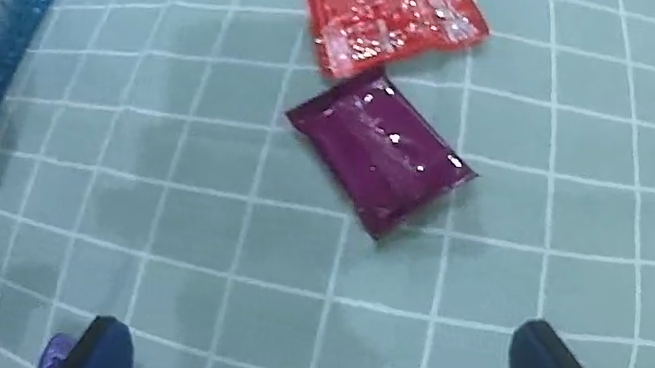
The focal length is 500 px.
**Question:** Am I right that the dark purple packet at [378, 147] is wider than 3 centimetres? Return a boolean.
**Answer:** true

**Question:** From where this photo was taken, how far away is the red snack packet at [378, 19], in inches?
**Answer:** 9.9 inches

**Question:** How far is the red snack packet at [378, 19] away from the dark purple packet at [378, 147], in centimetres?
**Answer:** 7.4 centimetres

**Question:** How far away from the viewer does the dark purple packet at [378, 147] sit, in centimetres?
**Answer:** 22.9 centimetres

